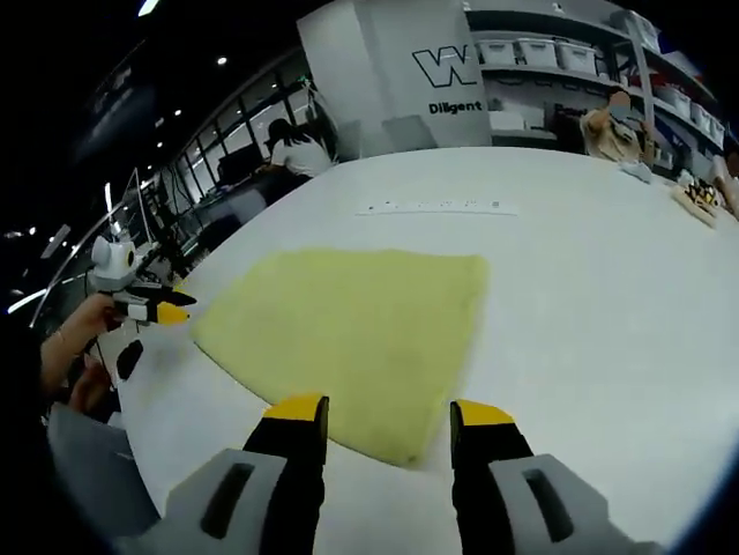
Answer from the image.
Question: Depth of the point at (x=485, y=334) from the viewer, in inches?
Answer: 7.4

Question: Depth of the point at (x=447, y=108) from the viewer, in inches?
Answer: 73.4

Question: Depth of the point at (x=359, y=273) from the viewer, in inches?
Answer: 11.3

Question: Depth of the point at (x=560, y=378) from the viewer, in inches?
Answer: 5.4

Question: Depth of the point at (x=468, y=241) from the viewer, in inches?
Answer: 11.6

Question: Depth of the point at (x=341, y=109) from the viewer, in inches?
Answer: 75.5

